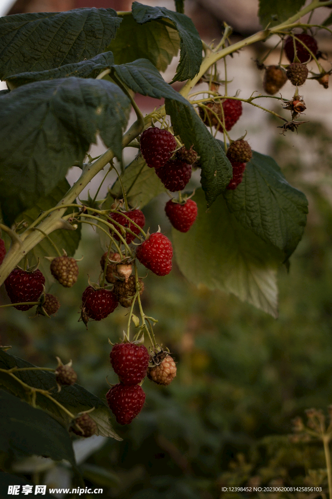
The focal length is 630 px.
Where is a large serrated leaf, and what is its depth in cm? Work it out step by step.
Position in the image: (182, 124)
Edge pixels: (134, 62), (228, 183)
Apparent span = √((228 - 134)² + (183 - 62)²) = 153 px
Physical span ≈ 7.5 cm
Distance from the camera = focal length · physical span / apparent span = 630 · 7.5 / 153 = 30.9 cm
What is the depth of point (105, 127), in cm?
26.4
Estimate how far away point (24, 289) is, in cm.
32.1
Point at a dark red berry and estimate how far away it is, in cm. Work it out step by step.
Position in the image: (125, 401)
Edge pixels: (123, 424), (126, 385)
Apparent span = √((126 - 123)² + (424 - 385)²) = 39 px
Physical span ≈ 2.0 cm
Distance from the camera = focal length · physical span / apparent span = 630 · 2.0 / 39 = 32.3 cm
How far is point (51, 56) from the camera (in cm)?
32.4
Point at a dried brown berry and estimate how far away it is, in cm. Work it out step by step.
Position in the image: (64, 270)
Edge pixels: (57, 256), (73, 285)
Apparent span = √((73 - 57)² + (285 - 256)²) = 33 px
Physical span ≈ 1.6 cm
Distance from the camera = focal length · physical span / apparent span = 630 · 1.6 / 33 = 30.5 cm
